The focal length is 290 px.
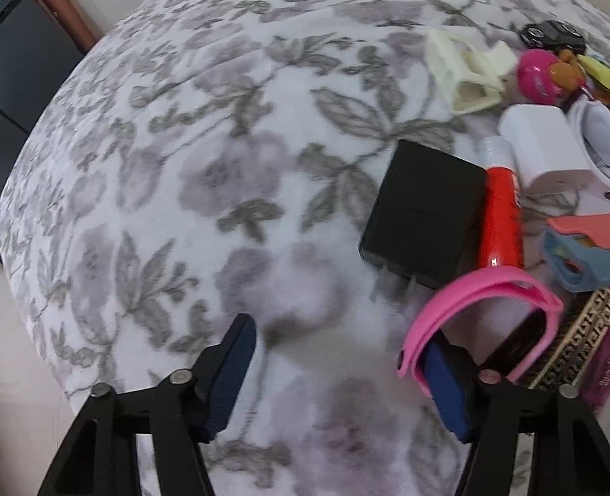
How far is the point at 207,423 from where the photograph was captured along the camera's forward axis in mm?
65

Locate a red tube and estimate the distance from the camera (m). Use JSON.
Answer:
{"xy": [499, 221], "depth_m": 0.099}

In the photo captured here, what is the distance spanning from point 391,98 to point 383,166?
51mm

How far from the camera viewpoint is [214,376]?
0.259ft

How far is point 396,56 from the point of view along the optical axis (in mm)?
162

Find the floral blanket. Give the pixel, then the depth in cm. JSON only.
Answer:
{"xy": [189, 182], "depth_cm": 16.9}

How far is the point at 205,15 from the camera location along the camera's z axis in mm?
255

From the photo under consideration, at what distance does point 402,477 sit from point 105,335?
0.19m

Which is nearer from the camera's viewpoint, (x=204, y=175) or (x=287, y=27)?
(x=204, y=175)

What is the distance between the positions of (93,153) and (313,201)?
0.23 metres

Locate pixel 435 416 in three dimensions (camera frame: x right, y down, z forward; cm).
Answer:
(5.5, 7.4, 10.2)

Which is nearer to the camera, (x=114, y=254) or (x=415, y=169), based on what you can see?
(x=415, y=169)

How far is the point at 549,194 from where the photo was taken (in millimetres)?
113

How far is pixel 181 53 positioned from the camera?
0.23 meters

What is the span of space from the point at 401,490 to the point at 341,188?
150mm

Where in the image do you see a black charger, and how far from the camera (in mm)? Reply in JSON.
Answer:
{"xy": [423, 216], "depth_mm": 102}

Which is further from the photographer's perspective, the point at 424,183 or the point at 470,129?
the point at 470,129

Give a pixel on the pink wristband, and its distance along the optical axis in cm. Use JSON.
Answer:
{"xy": [476, 297], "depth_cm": 8.3}

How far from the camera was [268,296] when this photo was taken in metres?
0.14

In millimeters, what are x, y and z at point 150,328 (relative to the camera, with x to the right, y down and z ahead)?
(-90, 46, 148)

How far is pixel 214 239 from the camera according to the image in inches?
5.99
